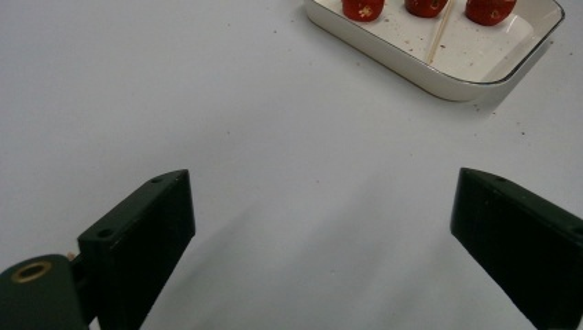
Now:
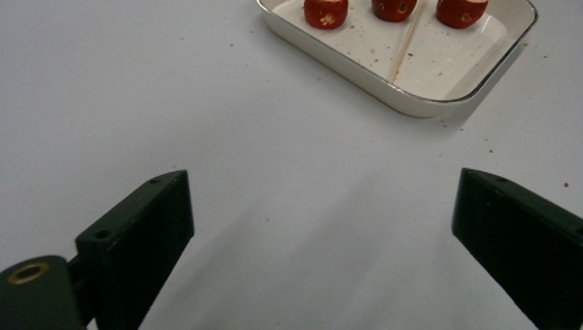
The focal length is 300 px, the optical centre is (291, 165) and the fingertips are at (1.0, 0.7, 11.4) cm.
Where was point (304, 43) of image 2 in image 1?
[344, 30]
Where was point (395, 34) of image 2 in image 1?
[428, 28]
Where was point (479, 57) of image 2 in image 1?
[507, 51]
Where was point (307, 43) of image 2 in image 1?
[347, 30]
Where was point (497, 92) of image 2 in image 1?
[526, 83]
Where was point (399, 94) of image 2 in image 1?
[438, 76]
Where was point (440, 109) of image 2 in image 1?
[475, 92]
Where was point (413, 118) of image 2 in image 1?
[448, 102]
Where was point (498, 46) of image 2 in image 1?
[525, 42]
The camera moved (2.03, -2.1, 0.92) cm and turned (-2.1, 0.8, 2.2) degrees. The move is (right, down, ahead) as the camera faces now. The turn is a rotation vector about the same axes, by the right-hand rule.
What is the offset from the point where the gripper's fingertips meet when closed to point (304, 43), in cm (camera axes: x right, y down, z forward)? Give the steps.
Match in image 1: (344, 30)
Lens distortion: small
With the camera's turn undone = (344, 30) rotated by (2.1, -0.8, -2.2) degrees = (335, 15)
Shift in x = 335 − 304 = 31 px
Pixels from centre = 335 − 291 = 44 px
Depth = (focal length × move right − pixels from centre × move ahead) / shift = (300 × 2.03 − 44 × 0.92) / 31 = (609 − 40.48) / 31 = 568.52 / 31 = 18.3 cm
Right of the camera = (x − centre x) × depth / focal length = (304 − 291) × 18.3 / 300 = 0.8 cm
Down from the camera = (y − centre y) × depth / focal length = (43 − 165) × 18.3 / 300 = -7.4 cm
From the fingertips = (right, down, depth) − fingertips = (0.8, -7.4, 18.3) − (1.0, 0.7, 11.4) = (-0.2, -8.1, 6.9) cm
Between the fingers? no
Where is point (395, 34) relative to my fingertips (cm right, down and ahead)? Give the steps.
Match in image 1: (428, 28)
Lens distortion: small
With the camera's turn undone = (428, 28) rotated by (2.1, -0.8, -2.2) degrees = (420, 10)
Shift in x = 420 − 395 = 25 px
Pixels from centre = 420 − 291 = 129 px
Depth = (focal length × move right − pixels from centre × move ahead) / shift = (300 × 2.03 − 129 × 0.92) / 25 = (609 − 118.68) / 25 = 490.32 / 25 = 19.6 cm
Right of the camera = (x − centre x) × depth / focal length = (395 − 291) × 19.6 / 300 = 6.8 cm
Down from the camera = (y − centre y) × depth / focal length = (34 − 165) × 19.6 / 300 = -8.6 cm
From the fingertips = (right, down, depth) − fingertips = (6.8, -8.6, 19.6) − (1.0, 0.7, 11.4) = (5.8, -9.3, 8.2) cm
Between the fingers? no
